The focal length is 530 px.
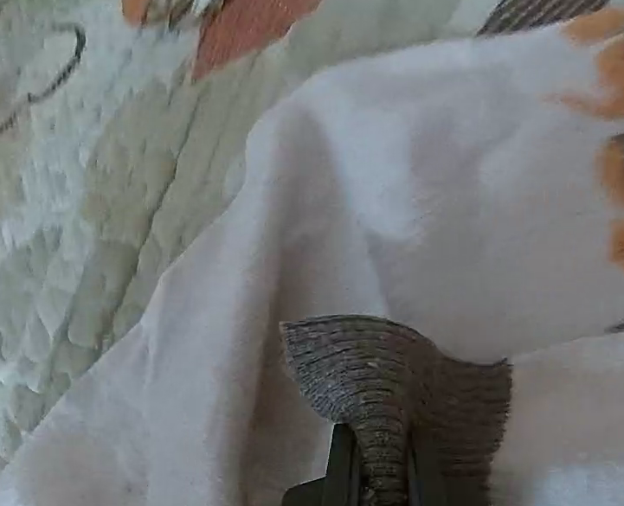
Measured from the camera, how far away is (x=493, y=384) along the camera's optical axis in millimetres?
118

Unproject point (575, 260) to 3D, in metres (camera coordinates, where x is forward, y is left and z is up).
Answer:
(0.136, -0.073, -0.001)

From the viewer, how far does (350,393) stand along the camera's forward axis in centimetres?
11.6

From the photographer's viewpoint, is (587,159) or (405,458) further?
(587,159)

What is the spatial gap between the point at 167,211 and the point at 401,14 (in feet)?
0.440

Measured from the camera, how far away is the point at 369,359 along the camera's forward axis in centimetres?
12.1

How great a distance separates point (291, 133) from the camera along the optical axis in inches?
8.43

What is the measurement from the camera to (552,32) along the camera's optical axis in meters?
0.174

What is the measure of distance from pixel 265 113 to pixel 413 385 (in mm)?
149

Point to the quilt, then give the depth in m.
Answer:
(37, 223), 0.260 m

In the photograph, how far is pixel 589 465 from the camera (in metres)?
0.100

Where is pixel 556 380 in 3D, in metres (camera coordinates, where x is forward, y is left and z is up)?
(0.114, -0.058, -0.030)

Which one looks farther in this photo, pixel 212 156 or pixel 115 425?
pixel 212 156

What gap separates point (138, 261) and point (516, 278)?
0.150 meters

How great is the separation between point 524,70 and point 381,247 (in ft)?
0.282

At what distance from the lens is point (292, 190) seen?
19.9cm

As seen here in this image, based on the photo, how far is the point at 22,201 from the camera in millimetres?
278

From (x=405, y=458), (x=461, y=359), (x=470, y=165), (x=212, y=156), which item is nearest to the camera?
(x=405, y=458)
